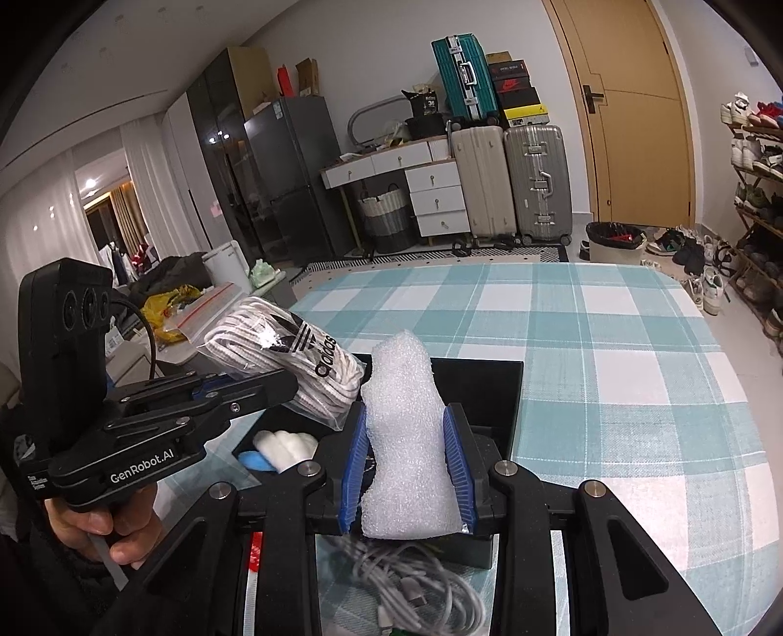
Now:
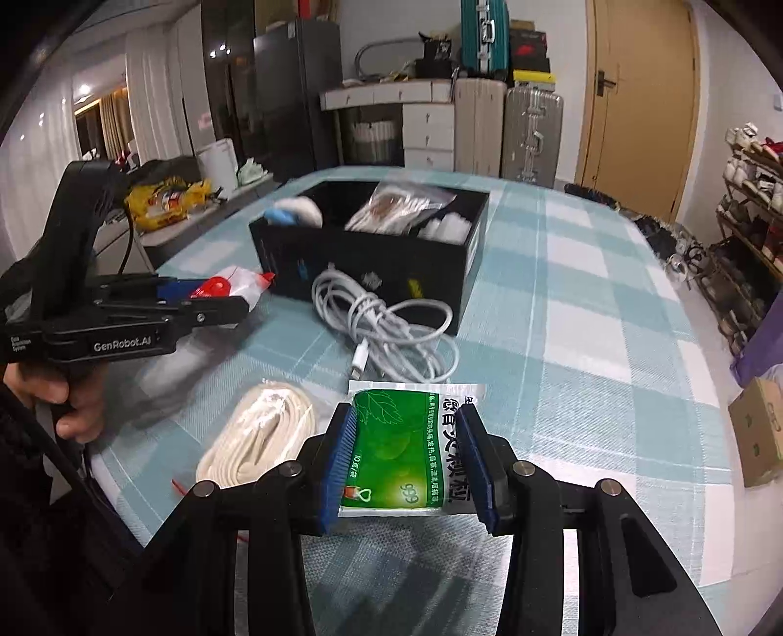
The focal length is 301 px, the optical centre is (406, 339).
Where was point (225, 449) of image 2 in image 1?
out of view
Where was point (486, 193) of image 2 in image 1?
[519, 365]
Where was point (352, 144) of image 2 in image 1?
[364, 219]
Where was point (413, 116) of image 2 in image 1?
[418, 181]
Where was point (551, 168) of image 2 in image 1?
[566, 205]
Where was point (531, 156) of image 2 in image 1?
[544, 198]
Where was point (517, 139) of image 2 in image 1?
[526, 183]
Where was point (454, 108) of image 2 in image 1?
[456, 164]
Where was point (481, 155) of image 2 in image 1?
[494, 209]
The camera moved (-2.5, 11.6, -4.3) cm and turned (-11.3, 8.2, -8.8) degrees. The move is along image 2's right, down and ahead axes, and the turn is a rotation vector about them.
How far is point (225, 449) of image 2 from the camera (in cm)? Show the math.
Same point in image 1: out of view, so can't triangulate
Depth by eye ≈ 13.3 cm
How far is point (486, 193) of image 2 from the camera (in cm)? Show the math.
Same point in image 1: (519, 365)
Lens distortion: too large to triangulate
Depth by eye ≈ 23.6 cm
